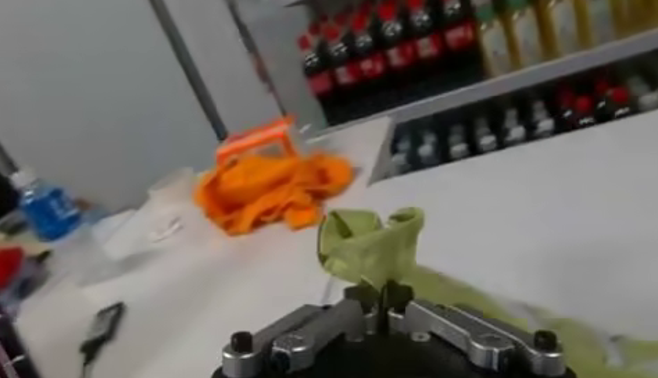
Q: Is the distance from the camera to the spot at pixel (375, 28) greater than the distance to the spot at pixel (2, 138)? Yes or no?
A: no
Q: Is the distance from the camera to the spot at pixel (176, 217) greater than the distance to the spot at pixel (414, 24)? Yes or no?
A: no
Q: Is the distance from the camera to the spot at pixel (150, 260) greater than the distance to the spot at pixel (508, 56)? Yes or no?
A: no
